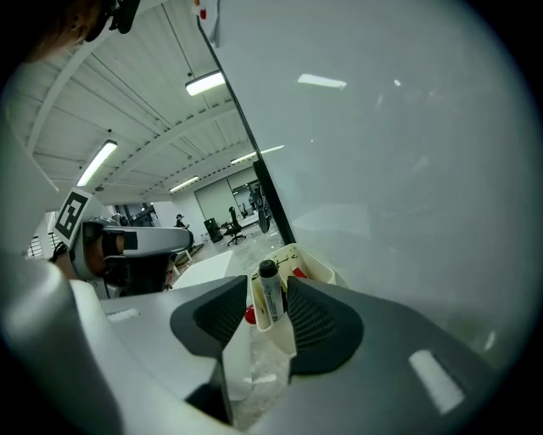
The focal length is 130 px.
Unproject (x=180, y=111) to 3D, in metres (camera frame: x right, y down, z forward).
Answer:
(-1.438, -1.666, 1.468)

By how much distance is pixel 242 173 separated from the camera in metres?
3.93

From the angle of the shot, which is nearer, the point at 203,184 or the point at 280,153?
the point at 280,153

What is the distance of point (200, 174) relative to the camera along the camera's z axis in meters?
3.52

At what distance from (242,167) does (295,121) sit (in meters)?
4.19

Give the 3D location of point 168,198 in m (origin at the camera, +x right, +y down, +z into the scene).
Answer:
(-3.410, -0.570, 3.641)

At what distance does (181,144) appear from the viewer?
228.3cm

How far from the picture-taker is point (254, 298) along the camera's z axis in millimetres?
170

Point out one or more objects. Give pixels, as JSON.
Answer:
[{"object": "ungripped black-capped marker", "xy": [271, 298]}]

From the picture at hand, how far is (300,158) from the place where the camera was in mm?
107

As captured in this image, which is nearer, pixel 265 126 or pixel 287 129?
pixel 287 129

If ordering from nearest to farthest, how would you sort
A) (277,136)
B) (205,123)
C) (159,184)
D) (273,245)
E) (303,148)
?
(303,148) → (277,136) → (205,123) → (273,245) → (159,184)

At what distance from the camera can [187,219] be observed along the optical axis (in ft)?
13.04

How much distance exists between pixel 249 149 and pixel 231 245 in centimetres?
288.7

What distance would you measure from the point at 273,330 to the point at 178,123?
286.6 centimetres

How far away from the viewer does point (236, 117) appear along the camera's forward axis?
231.1 centimetres

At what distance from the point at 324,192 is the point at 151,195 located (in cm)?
514.2

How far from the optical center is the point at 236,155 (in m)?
3.51
